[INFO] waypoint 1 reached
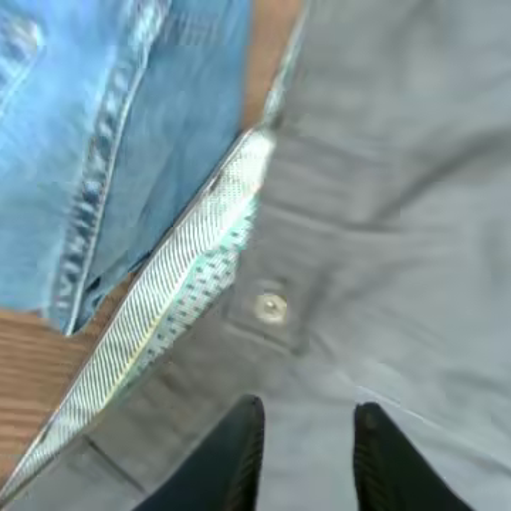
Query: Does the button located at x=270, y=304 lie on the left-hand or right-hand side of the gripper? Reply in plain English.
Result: The answer is left.
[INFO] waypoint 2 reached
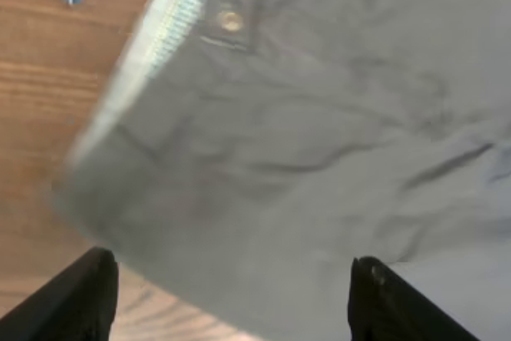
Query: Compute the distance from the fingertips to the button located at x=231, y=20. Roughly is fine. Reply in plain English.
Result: Looks like 286 mm.
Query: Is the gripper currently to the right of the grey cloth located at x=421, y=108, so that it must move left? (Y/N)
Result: N
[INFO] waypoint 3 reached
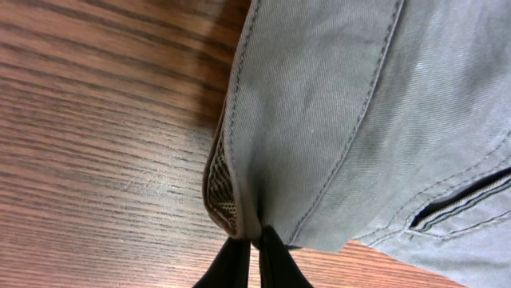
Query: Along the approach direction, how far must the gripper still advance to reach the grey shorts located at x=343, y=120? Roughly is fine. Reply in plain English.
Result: It's 32 mm.
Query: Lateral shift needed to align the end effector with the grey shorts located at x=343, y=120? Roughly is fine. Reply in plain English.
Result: For the grey shorts located at x=343, y=120: 38 mm right.
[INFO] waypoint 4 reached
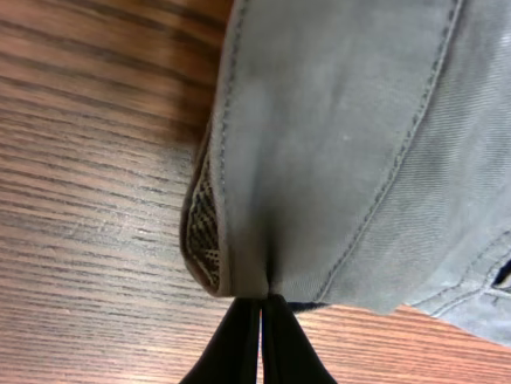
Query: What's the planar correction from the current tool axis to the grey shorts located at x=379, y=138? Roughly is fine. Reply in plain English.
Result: 34 mm right and 33 mm up to line up with the grey shorts located at x=379, y=138.
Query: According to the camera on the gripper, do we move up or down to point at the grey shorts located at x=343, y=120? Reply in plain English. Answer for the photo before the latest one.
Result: Should be up.
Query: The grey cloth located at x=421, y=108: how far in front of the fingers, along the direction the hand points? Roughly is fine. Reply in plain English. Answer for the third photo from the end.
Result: Estimated 269 mm.
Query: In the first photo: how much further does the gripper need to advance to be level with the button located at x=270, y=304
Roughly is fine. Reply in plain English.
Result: 133 mm ahead.
